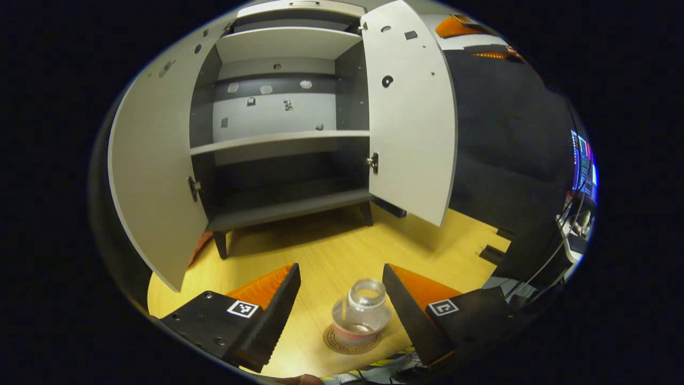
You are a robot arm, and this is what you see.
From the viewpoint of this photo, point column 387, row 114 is 13.3 inches away.
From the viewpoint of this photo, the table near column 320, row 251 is 15.8 inches away.
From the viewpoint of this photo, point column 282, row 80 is 18.6 inches away.
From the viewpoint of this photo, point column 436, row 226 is 18.7 inches away.
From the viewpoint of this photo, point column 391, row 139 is 13.7 inches away.
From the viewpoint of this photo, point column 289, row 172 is 23.9 inches away.
